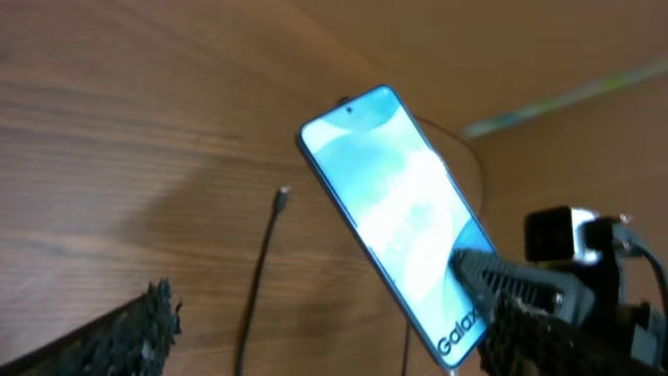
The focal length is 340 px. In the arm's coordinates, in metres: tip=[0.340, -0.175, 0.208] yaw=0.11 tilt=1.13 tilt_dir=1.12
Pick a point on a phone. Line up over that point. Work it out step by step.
Phone: pixel (379, 167)
Spot straight below the gripper: (90, 323)
Gap right in the picture ≈ 0.072 m
Gap up in the picture ≈ 0.083 m
Picture right, in the arm's axes = (cos(yaw), sin(yaw)) = (cos(0.11), sin(0.11)) = (0.994, 0.110)
Picture up, in the arm's axes = (-sin(yaw), cos(yaw)) = (-0.110, 0.994)
Move = gap right × picture right + gap up × picture up = 0.072 × (0.994, 0.110) + 0.083 × (-0.110, 0.994) = (0.062, 0.090) m
New position = tip + move = (0.340, -0.175) + (0.062, 0.090) = (0.402, -0.085) m
Length of the move = √(0.062² + 0.090²) = 0.109 m
Lined up to begin with (within 0.02 m)? 0.109 ≥ 0.02, so no
